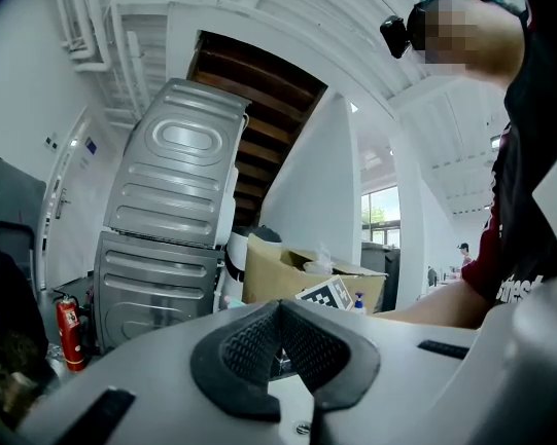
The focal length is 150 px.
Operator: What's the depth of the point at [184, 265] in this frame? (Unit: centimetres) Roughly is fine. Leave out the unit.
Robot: 54
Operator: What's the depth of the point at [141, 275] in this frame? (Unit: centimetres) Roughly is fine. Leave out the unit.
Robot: 45
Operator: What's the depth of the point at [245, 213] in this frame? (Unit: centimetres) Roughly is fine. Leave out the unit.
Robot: 238
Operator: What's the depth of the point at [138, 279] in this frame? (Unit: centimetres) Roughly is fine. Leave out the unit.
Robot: 45
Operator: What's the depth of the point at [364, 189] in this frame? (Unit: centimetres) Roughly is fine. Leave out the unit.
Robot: 332
